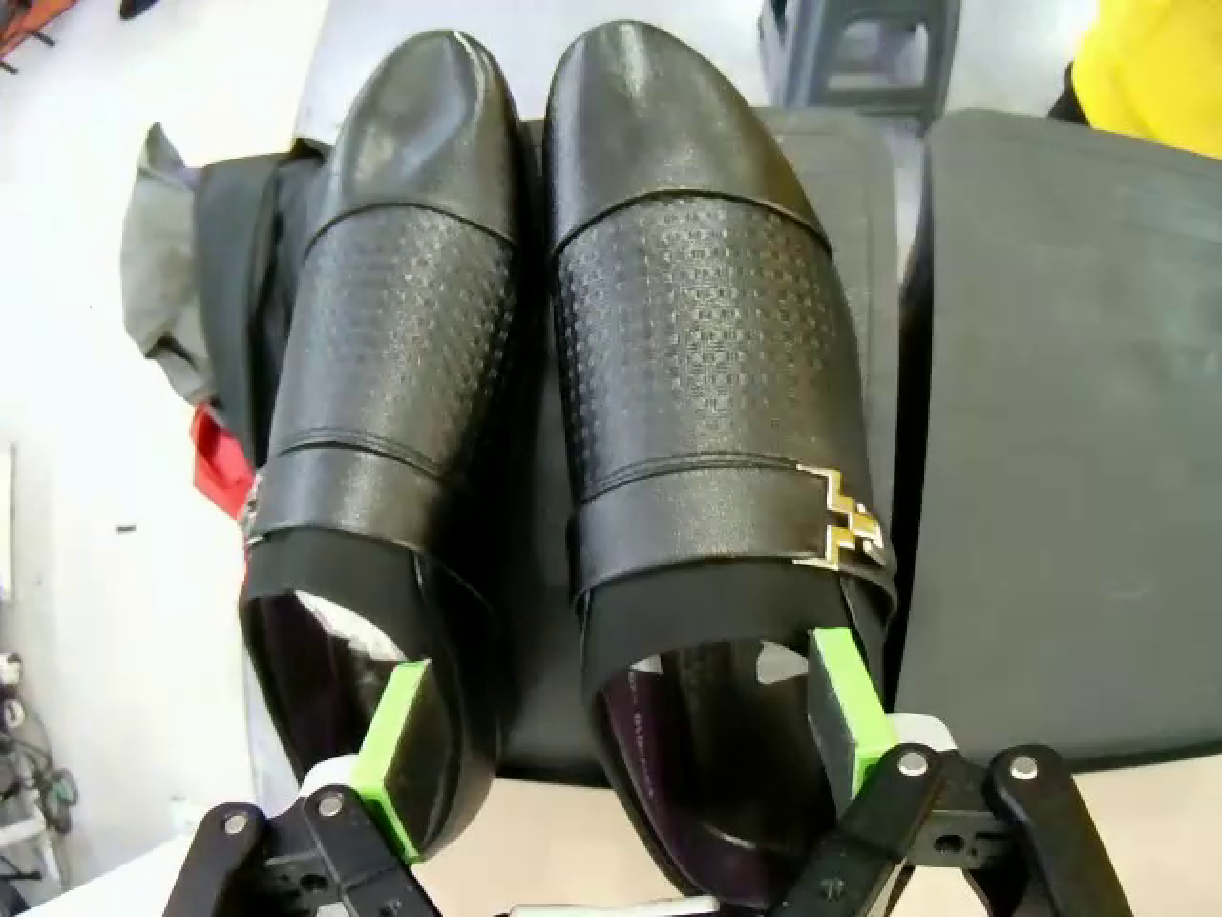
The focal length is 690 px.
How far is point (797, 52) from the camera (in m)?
1.011
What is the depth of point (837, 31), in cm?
93.6
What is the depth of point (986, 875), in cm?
8.4
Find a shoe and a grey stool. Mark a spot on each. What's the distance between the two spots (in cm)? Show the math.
Shoe: pixel (711, 377), depth ≈ 16.3 cm
Grey stool: pixel (799, 29), depth ≈ 96.6 cm
Difference in the image plane ≈ 76.2 cm
Depth difference = 96.6 - 16.3 = 80.3 cm
Distance = sqrt(difference in the image plane^2 + depth difference^2) = sqrt(76.2^2 + 80.3^2) = 110.7 cm
